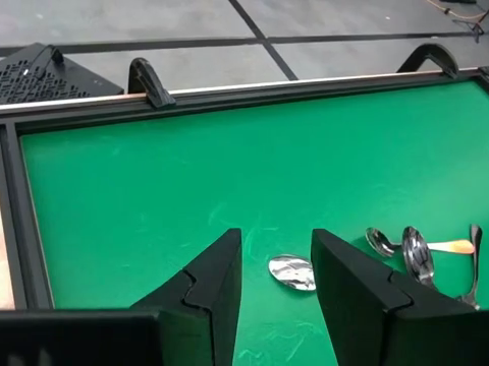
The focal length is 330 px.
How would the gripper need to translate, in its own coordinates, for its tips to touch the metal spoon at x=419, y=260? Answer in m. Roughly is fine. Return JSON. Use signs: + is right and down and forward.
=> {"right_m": 0.17, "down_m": 0.14, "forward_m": 0.20}
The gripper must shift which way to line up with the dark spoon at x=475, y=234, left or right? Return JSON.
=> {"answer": "right"}
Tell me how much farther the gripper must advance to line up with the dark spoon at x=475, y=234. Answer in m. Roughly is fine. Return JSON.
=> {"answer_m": 0.28}
